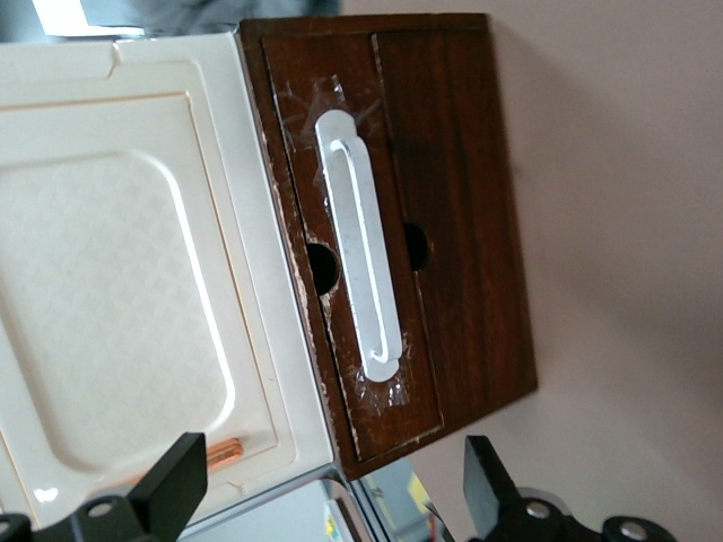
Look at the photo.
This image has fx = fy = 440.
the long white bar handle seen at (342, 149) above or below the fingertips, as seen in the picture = above
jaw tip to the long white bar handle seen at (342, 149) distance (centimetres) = 21.2
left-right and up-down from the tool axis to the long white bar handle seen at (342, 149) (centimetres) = left 0.3, then up 11.7
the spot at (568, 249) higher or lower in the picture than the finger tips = higher
